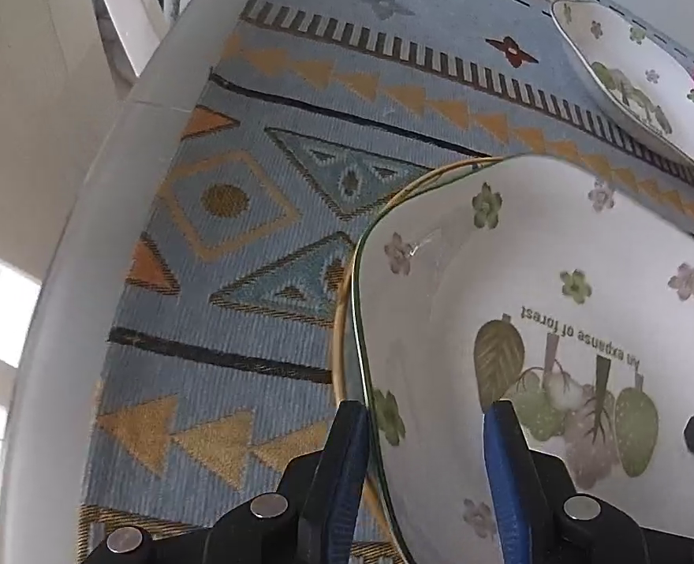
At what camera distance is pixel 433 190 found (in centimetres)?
16.4

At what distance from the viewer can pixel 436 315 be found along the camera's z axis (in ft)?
0.527

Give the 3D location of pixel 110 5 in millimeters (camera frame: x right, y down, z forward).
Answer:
(-225, -247, 351)

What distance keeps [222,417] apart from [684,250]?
20.4cm

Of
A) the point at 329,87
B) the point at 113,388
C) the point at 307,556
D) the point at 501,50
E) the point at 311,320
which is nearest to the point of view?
the point at 307,556

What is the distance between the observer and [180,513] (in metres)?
0.134

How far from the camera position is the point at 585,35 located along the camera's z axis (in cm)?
34.0

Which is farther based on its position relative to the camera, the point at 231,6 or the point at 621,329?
the point at 231,6

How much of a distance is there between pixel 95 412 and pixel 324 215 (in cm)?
11.7

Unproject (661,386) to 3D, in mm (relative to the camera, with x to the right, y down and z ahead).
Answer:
(133, 46, 173)

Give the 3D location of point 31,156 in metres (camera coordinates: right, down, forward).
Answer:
(-0.220, -0.085, 0.274)

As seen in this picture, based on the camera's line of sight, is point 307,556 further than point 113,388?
No

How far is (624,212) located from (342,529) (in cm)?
18.1

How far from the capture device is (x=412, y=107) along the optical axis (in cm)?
24.6

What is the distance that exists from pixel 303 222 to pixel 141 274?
0.067 meters

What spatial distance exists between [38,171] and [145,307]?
209 millimetres

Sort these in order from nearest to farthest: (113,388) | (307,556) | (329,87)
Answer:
(307,556) < (113,388) < (329,87)

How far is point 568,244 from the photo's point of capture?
0.190 m

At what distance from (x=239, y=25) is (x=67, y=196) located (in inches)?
7.38

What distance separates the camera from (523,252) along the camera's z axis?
186 mm

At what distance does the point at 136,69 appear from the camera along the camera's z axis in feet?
1.384

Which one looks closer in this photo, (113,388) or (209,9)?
(113,388)

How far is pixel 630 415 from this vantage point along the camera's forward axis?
0.167 m
